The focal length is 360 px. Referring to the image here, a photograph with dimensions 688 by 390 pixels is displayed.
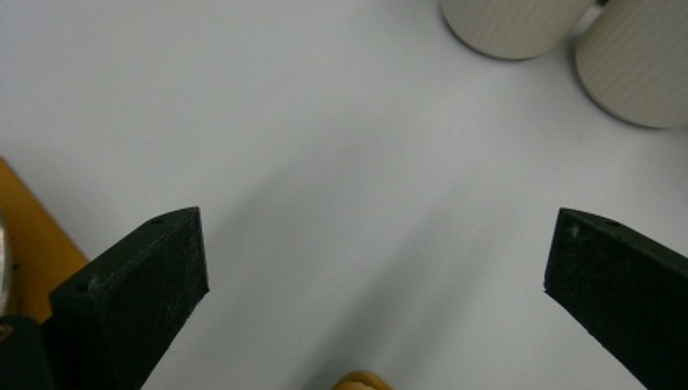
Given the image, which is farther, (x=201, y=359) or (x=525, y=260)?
(x=525, y=260)

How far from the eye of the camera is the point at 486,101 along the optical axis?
0.217 meters

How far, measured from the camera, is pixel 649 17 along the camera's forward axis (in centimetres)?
17.6

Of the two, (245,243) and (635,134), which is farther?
(635,134)

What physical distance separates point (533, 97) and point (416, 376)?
0.178 metres

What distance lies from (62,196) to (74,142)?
0.105 ft

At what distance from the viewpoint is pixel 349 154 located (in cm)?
19.9

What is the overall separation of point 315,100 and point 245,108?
4.1 centimetres

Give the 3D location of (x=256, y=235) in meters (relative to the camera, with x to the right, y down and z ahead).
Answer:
(-0.044, 0.021, 0.179)

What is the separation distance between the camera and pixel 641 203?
197 millimetres

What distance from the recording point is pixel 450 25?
230 mm

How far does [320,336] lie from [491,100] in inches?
6.67

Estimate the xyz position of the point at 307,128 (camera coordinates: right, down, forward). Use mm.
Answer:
(-21, -38, 204)

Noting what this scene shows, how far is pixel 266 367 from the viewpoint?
0.156 metres

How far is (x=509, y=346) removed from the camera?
0.165 m

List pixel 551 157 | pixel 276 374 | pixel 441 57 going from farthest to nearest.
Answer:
pixel 441 57, pixel 551 157, pixel 276 374

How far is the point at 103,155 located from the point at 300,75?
119 millimetres

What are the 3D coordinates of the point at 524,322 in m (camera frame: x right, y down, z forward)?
(0.087, 0.061, 0.170)

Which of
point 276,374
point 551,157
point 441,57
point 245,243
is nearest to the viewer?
point 276,374

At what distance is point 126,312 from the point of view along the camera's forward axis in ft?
0.190

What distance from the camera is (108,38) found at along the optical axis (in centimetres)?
22.1

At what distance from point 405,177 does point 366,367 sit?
0.321ft

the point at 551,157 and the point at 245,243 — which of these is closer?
the point at 245,243
